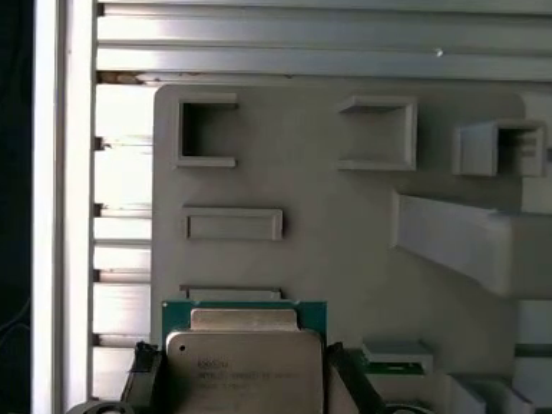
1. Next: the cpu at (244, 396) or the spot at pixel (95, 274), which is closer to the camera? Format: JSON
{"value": "cpu at (244, 396)"}
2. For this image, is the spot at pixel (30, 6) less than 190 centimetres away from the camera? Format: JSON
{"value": true}
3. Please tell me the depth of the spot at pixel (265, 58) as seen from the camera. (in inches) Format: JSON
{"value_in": 13.2}
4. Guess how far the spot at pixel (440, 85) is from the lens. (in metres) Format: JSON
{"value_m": 0.346}
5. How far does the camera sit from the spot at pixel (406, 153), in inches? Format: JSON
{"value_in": 11.8}
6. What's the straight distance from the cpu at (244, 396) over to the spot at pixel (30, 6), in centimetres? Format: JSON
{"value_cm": 115.7}
